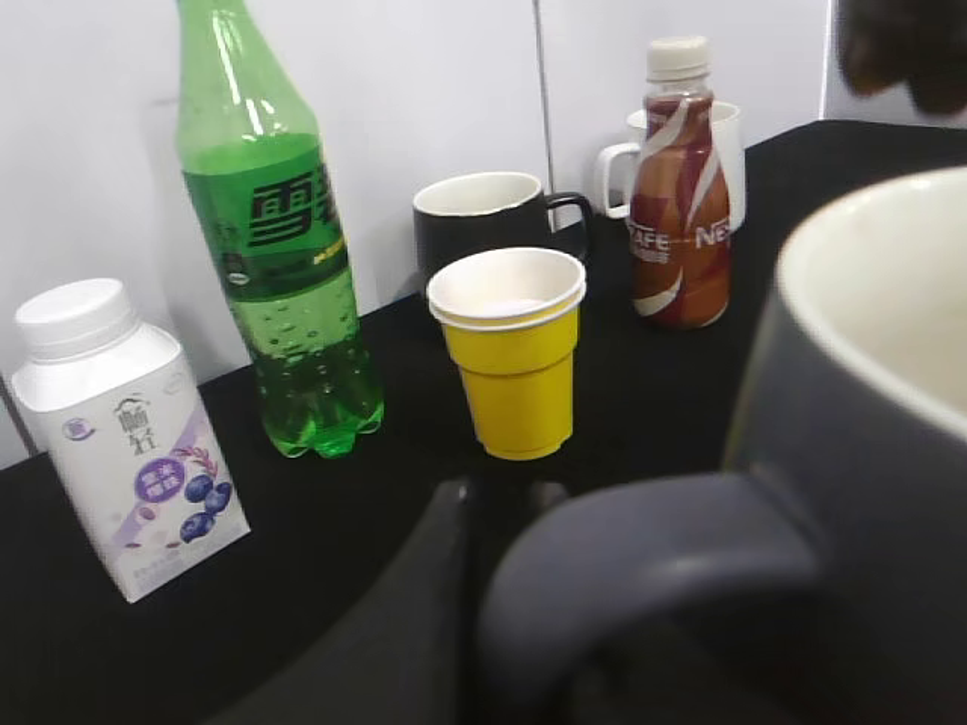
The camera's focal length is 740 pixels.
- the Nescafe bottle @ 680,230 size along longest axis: 0.157 m
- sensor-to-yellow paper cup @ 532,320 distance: 0.307 m
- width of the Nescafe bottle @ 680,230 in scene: 0.049 m
